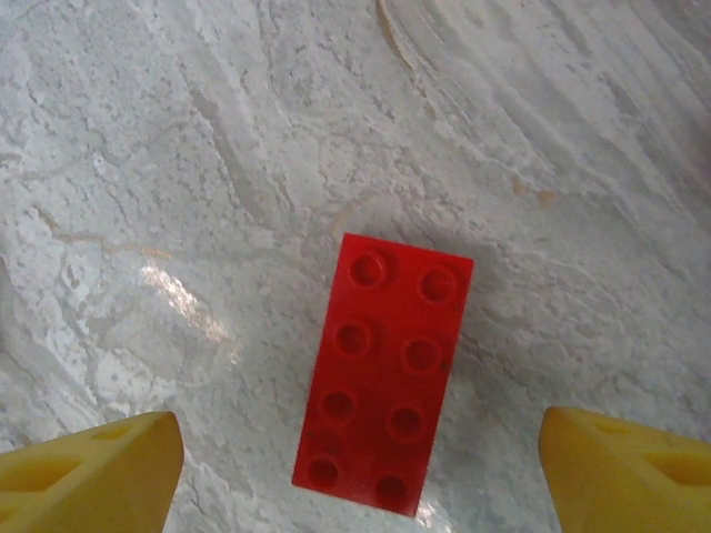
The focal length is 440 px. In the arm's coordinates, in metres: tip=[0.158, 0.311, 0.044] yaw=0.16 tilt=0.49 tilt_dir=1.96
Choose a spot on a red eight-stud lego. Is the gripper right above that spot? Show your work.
Red eight-stud lego: pixel (387, 371)
Spot straight below the gripper: (365, 419)
Offset right in the picture ≈ 0.006 m
Offset up in the picture ≈ 0.011 m
Picture right, in the arm's axes = (cos(yaw), sin(yaw)) = (cos(0.16), sin(0.16)) = (0.987, 0.159)
Picture up, in the arm's axes = (-sin(yaw), cos(yaw)) = (-0.159, 0.987)
Move = offset right × picture right + offset up × picture up = 0.006 × (0.987, 0.159) + 0.011 × (-0.159, 0.987) = (0.004, 0.012) m
New position = tip + move = (0.158, 0.311) + (0.004, 0.012) = (0.162, 0.323) m
Distance to move = √(0.004² + 0.012²) = 0.013 m
Lined up (within 0.02 m)? 0.013 < 0.02, so yes
